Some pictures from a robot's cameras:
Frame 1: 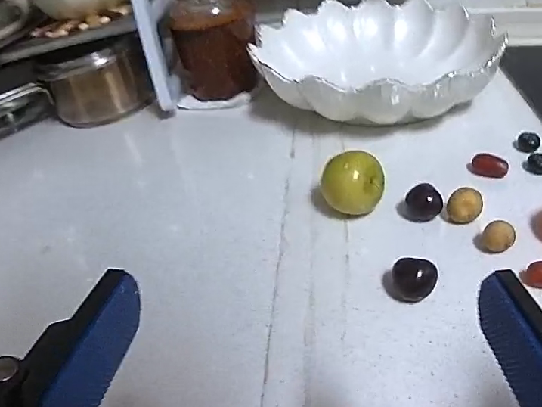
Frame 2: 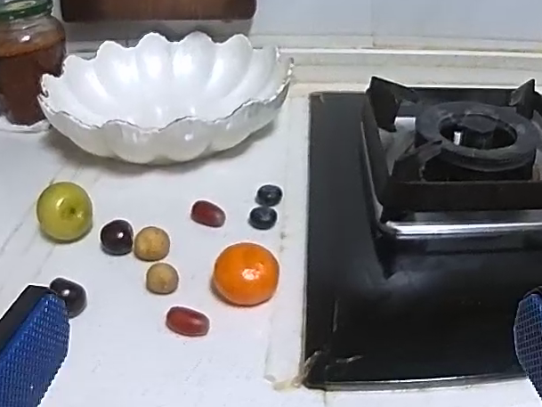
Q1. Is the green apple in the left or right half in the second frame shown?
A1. Left

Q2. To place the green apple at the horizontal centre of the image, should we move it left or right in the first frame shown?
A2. Left

